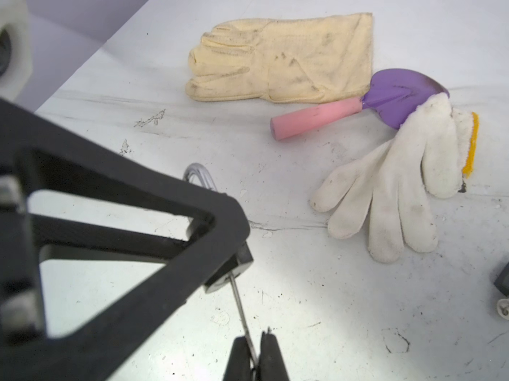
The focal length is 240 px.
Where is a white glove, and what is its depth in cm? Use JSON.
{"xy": [394, 191], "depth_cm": 24.8}
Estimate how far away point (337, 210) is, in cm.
26.0
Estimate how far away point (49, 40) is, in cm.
37.2
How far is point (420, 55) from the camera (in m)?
0.31
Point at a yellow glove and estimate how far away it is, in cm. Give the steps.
Pixel: (285, 59)
Opposite edges: (188, 66), (372, 56)
Apparent size = √((372 − 188)² + (66 − 56)²) = 184 px
True size ≈ 24.6 cm
Distance from the camera = focal length × true size / apparent size = 240 × 24.6 / 184 = 32.1 cm
